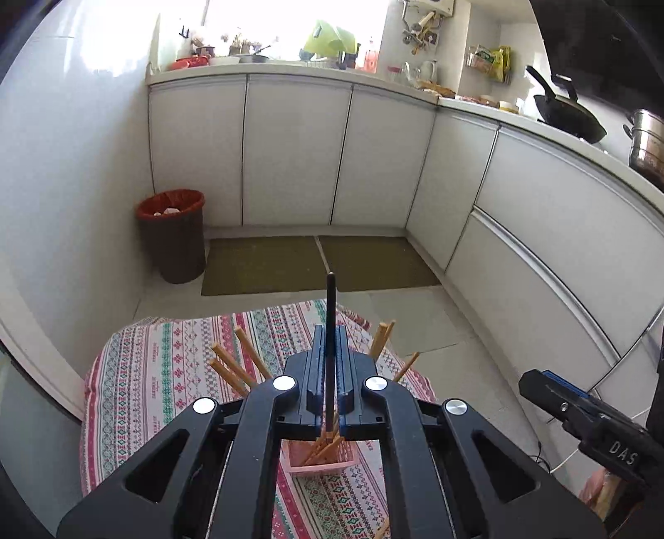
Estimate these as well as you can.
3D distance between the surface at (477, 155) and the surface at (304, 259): 81.6 centimetres.
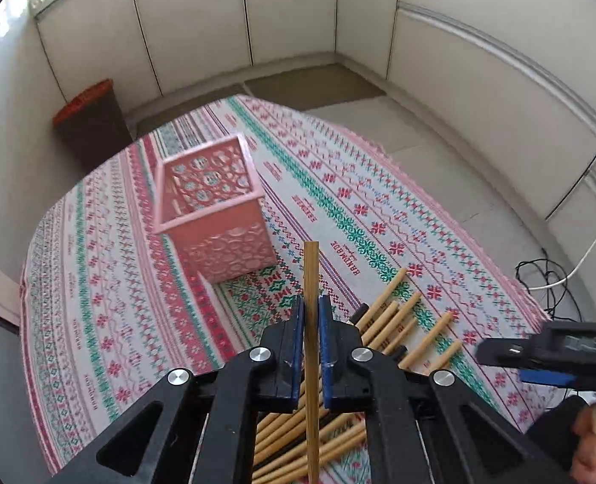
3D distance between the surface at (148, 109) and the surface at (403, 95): 105.6 centimetres.
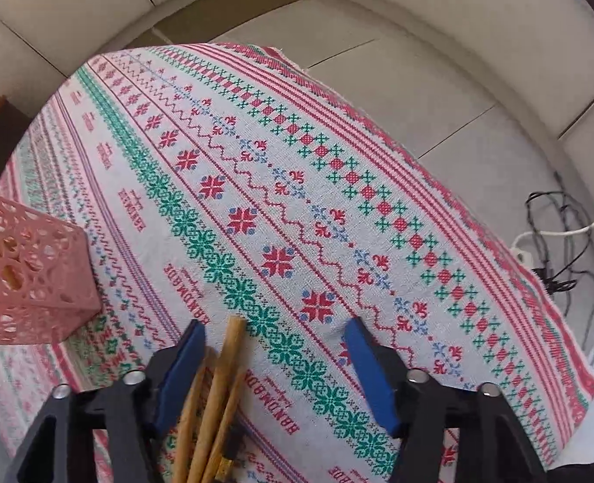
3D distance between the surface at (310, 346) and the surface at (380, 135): 12.2 centimetres.
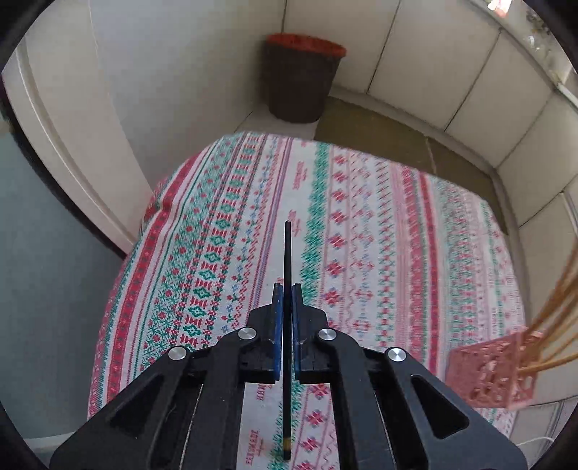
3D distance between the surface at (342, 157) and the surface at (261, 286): 20.3 centimetres.
